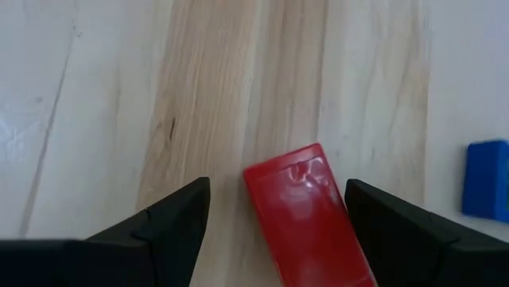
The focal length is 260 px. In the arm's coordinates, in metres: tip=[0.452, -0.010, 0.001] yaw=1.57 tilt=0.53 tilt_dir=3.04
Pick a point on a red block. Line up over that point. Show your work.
Red block: pixel (306, 214)
Where the gripper would land: (280, 188)
Offset right in the image ≈ 0.009 m
Offset up in the image ≈ -0.010 m
Image right, in the arm's axes = (cos(yaw), sin(yaw)) = (cos(1.57), sin(1.57)) = (0.001, 1.000)
Image up, in the arm's axes = (-sin(yaw), cos(yaw)) = (-1.000, 0.001)
Move = offset right × image right + offset up × image up = 0.009 × (0.001, 1.000) + (-0.010) × (-1.000, 0.001) = (0.010, 0.009) m
Target = tip + move = (0.452, -0.010) + (0.010, 0.009) = (0.462, -0.001) m
Distance to move = √(0.010² + 0.009²) = 0.013 m
Lined up before moving (within 0.02 m)? 0.013 < 0.02, so yes
